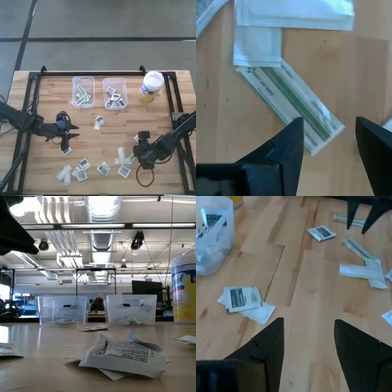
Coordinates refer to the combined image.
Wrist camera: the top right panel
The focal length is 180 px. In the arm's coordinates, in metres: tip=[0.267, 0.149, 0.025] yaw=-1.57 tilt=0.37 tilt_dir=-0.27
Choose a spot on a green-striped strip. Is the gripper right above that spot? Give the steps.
Green-striped strip: at (290, 104)
Spot straight below the gripper: (325, 118)
Gap right in the image ≈ -0.028 m
Gap up in the image ≈ 0.012 m
Image right, in the arm's axes = (cos(yaw), sin(yaw)) = (cos(-1.57), sin(-1.57)) = (0.001, -1.000)
Image up, in the arm's axes = (-sin(yaw), cos(yaw)) = (1.000, 0.001)
Move = gap right * image right + gap up * image up = -0.028 * (0.001, -1.000) + 0.012 * (1.000, 0.001) = (0.012, 0.028) m
Goal = tip + move = (0.267, 0.149) + (0.012, 0.028) = (0.279, 0.177) m
Length of the move = sqrt(0.012^2 + 0.028^2) = 0.030 m
Lined up (within 0.02 m)? 0.030 >= 0.02, so no
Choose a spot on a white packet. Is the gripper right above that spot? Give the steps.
White packet: at (293, 13)
Spot straight below the gripper: (325, 118)
Gap right in the image ≈ -0.026 m
Gap up in the image ≈ 0.081 m
Image right, in the arm's axes = (cos(yaw), sin(yaw)) = (cos(-1.57), sin(-1.57)) = (0.001, -1.000)
Image up, in the arm's axes = (-sin(yaw), cos(yaw)) = (1.000, 0.001)
Move = gap right * image right + gap up * image up = -0.026 * (0.001, -1.000) + 0.081 * (1.000, 0.001) = (0.081, 0.026) m
Goal = tip + move = (0.267, 0.149) + (0.081, 0.026) = (0.348, 0.175) m
Length of the move = sqrt(0.081^2 + 0.026^2) = 0.085 m
Lined up (within 0.02 m)? 0.085 >= 0.02, so no
